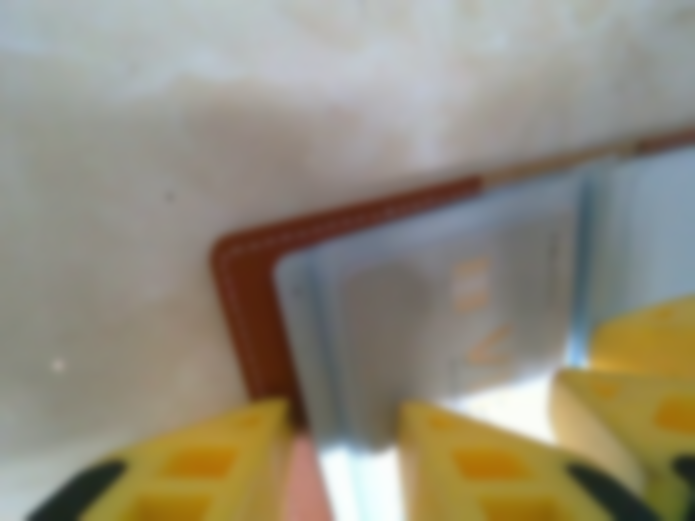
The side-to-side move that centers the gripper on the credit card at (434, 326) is 1.9 centimetres right.
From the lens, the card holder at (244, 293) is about 8.2 centimetres away.
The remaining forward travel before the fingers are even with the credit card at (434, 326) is 0.6 centimetres.
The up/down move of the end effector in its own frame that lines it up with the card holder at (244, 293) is 3.1 centimetres up.
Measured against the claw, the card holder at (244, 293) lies left.
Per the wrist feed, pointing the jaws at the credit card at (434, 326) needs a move up.
